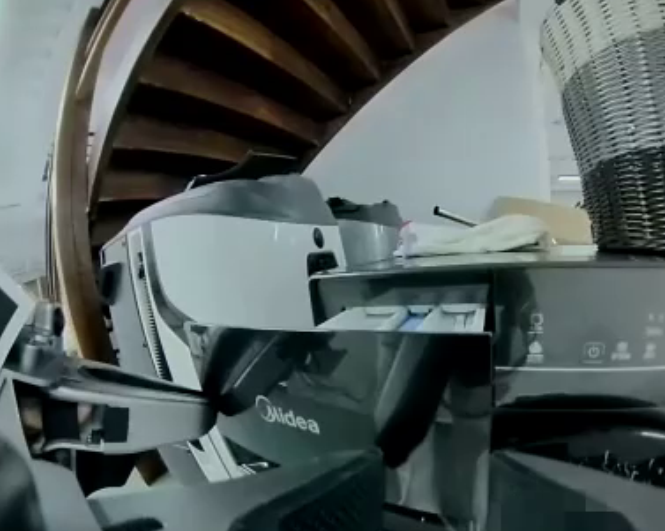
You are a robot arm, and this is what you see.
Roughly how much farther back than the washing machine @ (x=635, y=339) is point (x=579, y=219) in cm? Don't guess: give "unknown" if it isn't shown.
~95.9 cm.
